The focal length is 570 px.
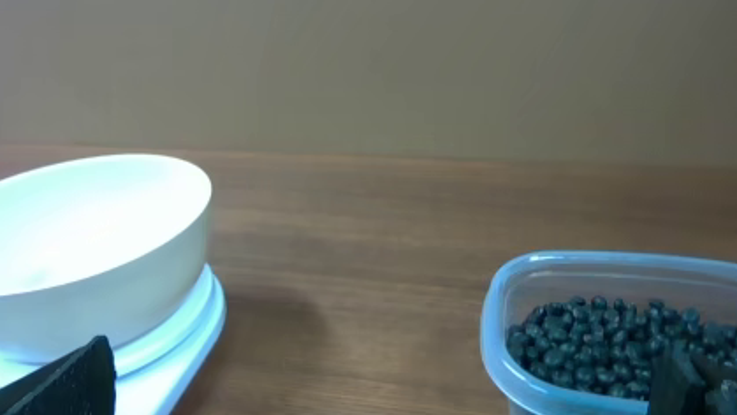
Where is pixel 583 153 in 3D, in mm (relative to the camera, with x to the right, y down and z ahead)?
(228, -57, 593)

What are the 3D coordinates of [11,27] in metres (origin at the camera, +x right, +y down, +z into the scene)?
(-0.422, -0.214, 0.675)

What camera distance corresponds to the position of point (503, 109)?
58.9 cm

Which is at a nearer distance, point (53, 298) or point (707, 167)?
point (53, 298)

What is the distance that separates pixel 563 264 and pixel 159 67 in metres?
0.522

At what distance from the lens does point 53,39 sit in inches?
26.36

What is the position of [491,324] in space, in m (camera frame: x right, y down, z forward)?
(0.061, 0.057, 0.282)

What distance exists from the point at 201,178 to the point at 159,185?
0.164ft

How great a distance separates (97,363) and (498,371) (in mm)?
200

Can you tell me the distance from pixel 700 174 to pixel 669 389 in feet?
1.787

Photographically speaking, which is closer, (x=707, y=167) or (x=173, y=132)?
(x=707, y=167)

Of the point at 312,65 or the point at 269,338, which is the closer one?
the point at 269,338

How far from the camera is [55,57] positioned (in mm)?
681

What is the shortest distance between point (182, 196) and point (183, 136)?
12.66 inches

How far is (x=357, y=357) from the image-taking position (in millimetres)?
371

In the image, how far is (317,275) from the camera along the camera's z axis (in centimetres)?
45.3

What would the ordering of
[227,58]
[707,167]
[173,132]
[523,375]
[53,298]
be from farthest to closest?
[173,132]
[227,58]
[707,167]
[53,298]
[523,375]

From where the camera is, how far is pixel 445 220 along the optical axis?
51.4 cm

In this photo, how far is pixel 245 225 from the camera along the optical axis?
20.75 inches

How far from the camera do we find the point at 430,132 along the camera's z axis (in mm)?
620

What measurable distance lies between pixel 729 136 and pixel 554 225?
22.3cm

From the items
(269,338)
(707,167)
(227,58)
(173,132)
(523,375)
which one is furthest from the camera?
(173,132)

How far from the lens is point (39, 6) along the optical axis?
65.3 centimetres
